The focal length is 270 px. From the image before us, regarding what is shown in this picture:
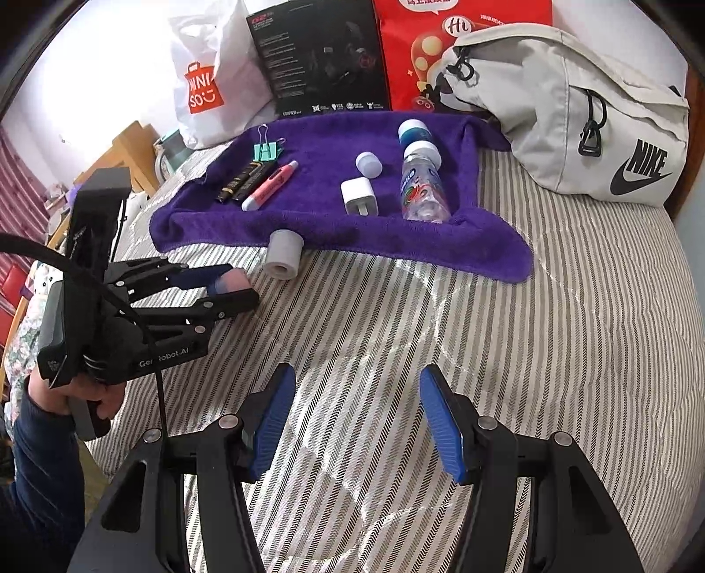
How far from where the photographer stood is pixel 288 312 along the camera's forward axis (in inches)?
7.91

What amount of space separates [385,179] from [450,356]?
184mm

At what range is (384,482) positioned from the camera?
129mm

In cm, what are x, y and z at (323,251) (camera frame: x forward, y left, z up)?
(22.5, 3.0, 4.1)

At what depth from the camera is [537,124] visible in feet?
0.577

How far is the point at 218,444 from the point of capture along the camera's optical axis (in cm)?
6.2

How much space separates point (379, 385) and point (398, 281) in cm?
7.7

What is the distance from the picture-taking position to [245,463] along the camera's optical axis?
0.062m

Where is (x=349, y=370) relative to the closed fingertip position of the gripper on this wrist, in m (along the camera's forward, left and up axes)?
(0.041, 0.007, -0.009)

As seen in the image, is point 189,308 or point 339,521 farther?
point 189,308

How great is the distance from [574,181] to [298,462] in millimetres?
336

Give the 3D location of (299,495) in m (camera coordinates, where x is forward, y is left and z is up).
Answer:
(0.131, 0.036, -0.120)

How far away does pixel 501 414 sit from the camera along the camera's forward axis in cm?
13.7

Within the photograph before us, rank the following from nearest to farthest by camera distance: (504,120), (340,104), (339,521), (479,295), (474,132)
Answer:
(339,521), (479,295), (504,120), (474,132), (340,104)

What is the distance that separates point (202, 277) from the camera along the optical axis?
0.667 ft

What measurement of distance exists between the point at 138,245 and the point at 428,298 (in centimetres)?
42.6

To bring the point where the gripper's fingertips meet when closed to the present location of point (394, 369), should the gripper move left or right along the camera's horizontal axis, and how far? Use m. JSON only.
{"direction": "right", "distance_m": 0.021}

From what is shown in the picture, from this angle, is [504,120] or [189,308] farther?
[504,120]

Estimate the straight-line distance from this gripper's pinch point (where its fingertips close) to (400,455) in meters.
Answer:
0.058

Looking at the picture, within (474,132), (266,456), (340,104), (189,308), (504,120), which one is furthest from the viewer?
(340,104)

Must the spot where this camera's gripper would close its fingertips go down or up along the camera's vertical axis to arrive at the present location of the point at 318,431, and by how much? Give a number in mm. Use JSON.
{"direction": "down", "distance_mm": 44}

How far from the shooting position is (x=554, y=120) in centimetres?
15.4

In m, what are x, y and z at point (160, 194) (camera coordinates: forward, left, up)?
(0.390, 0.383, 0.202)

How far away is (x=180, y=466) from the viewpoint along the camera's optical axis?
0.059 meters

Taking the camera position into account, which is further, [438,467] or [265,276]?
[265,276]

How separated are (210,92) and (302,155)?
0.789ft

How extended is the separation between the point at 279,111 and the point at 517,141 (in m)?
0.404
